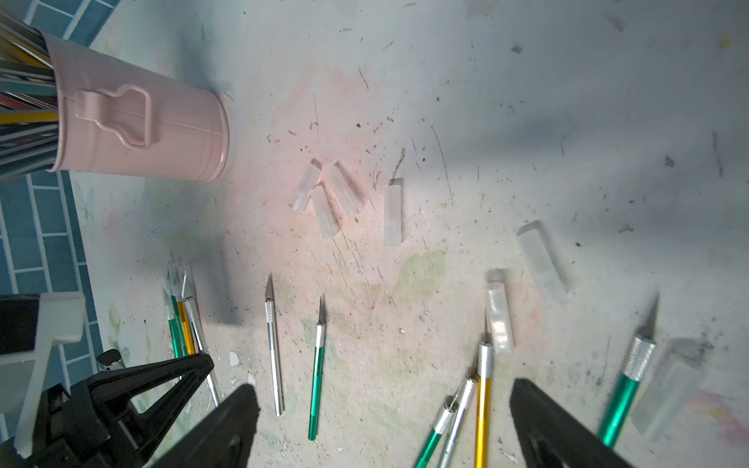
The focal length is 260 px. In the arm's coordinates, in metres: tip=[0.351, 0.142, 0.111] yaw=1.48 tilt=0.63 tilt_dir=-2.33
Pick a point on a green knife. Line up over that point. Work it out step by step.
Green knife: pixel (321, 317)
Going straight down, the gripper lands at: (452, 310)
Gap right in the picture ≈ -0.116 m
Gap up in the picture ≈ -0.026 m
Picture right, in the arm's axes = (cos(yaw), sin(yaw)) = (cos(1.48), sin(1.48)) = (0.091, 0.996)
Picture up, in the arm's axes = (-sin(yaw), cos(yaw)) = (-0.996, 0.091)
Move = gap right × picture right + gap up × picture up = -0.116 × (0.091, 0.996) + (-0.026) × (-0.996, 0.091) = (0.015, -0.118) m
Goal = tip + move = (0.351, 0.142) + (0.015, -0.118) = (0.366, 0.024) m
Distance to move = √(0.015² + (-0.118)²) = 0.119 m
Already lined up (within 0.02 m)? 0.119 ≥ 0.02, so no
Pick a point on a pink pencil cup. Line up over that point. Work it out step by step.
Pink pencil cup: pixel (146, 125)
Going straight down, the gripper lands at: (452, 310)
Gap right in the picture ≈ -0.232 m
Gap up in the picture ≈ 0.128 m
Picture right, in the arm's axes = (cos(yaw), sin(yaw)) = (cos(1.48), sin(1.48)) = (0.091, 0.996)
Picture up, in the arm's axes = (-sin(yaw), cos(yaw)) = (-0.996, 0.091)
Move = gap right × picture right + gap up × picture up = -0.232 × (0.091, 0.996) + 0.128 × (-0.996, 0.091) = (-0.149, -0.219) m
Goal = tip + move = (0.351, 0.142) + (-0.149, -0.219) = (0.202, -0.077) m
Distance to move = √((-0.149)² + (-0.219)²) = 0.265 m
Already lined up (within 0.02 m)? 0.265 ≥ 0.02, so no
